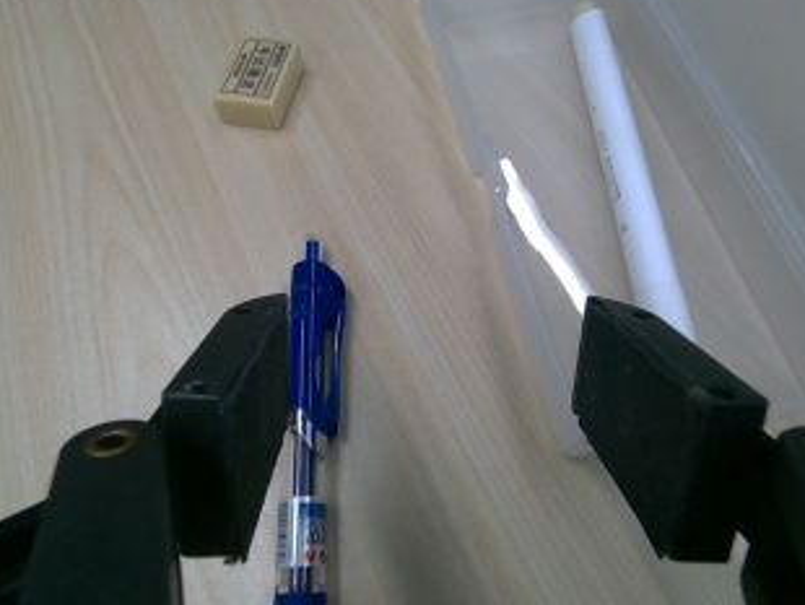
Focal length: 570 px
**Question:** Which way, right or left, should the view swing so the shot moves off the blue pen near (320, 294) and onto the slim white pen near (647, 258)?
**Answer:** right

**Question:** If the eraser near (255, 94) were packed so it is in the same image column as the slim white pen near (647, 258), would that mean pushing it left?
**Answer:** no

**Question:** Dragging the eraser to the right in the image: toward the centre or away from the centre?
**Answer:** toward the centre

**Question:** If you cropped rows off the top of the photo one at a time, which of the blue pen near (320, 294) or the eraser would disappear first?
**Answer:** the eraser

